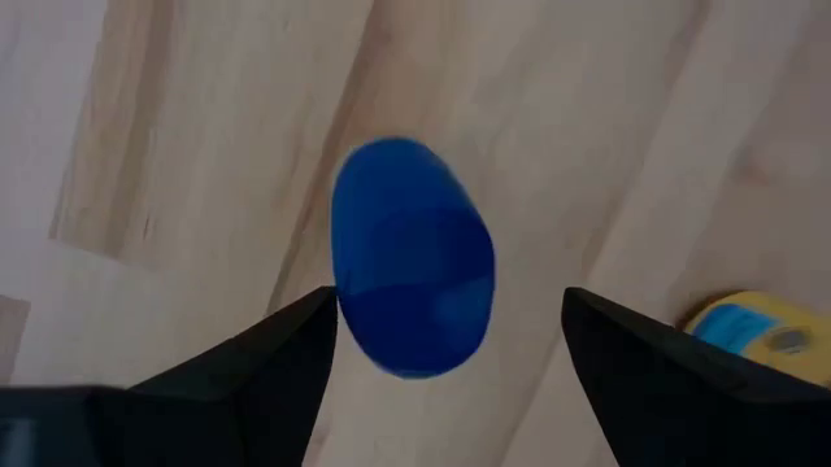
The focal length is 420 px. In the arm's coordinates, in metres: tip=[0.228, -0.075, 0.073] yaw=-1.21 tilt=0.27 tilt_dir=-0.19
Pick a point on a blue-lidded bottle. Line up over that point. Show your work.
Blue-lidded bottle: pixel (414, 257)
Where the gripper would land: (457, 311)
Offset right in the image ≈ -0.012 m
Offset up in the image ≈ 0.016 m
Image right, in the arm's axes = (cos(yaw), sin(yaw)) = (cos(-1.21), sin(-1.21)) = (0.353, -0.936)
Image up, in the arm's axes = (-sin(yaw), cos(yaw)) = (0.936, 0.353)
Move = offset right * image right + offset up * image up = -0.012 * (0.353, -0.936) + 0.016 * (0.936, 0.353) = (0.011, 0.017) m
Target = tip + move = (0.228, -0.075) + (0.011, 0.017) = (0.239, -0.058) m
Length of the move = sqrt(0.011^2 + 0.017^2) = 0.02025 m
Lined up before the move (within 0.02 m)? 0.02025 >= 0.02, so no
